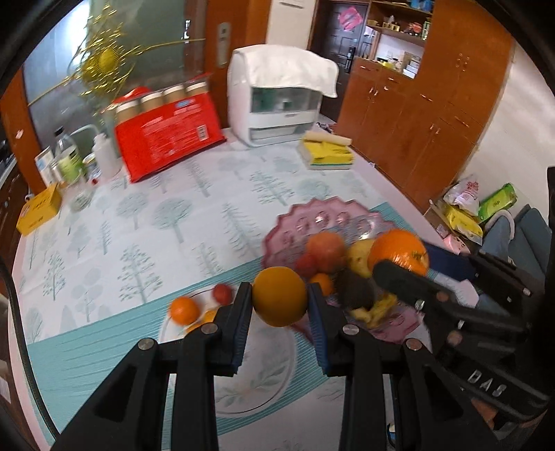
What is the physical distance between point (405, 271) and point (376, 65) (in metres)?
2.187

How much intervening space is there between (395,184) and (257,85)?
71.72 inches

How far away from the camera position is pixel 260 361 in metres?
0.264

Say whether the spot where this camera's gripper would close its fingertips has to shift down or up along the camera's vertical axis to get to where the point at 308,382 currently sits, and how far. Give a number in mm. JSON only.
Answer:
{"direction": "down", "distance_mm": 174}

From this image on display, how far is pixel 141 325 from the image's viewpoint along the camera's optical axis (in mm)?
263

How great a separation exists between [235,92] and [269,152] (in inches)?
8.00

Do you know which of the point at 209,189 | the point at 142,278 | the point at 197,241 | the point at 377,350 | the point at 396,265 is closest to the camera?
the point at 377,350

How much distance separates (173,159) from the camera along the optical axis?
476 millimetres

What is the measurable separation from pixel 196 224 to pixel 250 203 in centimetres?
12.3

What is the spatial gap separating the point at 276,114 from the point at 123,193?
1.467 feet

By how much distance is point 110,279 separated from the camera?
0.295 meters

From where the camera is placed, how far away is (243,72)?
1.303 feet

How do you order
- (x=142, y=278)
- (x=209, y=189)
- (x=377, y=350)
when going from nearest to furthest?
(x=377, y=350)
(x=142, y=278)
(x=209, y=189)

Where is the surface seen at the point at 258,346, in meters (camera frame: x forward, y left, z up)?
(0.277, 0.025, -0.160)

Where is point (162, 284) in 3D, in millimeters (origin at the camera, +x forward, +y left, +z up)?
(312, 188, -82)

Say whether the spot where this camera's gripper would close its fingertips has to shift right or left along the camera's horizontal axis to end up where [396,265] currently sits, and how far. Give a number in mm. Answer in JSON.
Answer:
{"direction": "right", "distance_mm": 70}

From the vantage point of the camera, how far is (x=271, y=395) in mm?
234

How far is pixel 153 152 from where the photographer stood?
42.9 centimetres

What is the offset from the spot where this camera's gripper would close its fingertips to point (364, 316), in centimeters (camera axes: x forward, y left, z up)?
(11.9, -11.6, -7.2)

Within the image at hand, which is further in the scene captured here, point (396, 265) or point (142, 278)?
point (142, 278)

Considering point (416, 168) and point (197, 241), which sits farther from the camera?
point (416, 168)

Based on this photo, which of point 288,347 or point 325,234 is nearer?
point 288,347

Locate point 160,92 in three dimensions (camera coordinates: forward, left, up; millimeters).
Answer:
(388, 289, 358)

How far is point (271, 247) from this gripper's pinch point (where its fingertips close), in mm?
176

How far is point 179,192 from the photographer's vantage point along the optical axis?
0.443 meters

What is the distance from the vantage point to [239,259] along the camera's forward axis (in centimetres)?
36.3

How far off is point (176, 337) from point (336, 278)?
264 mm
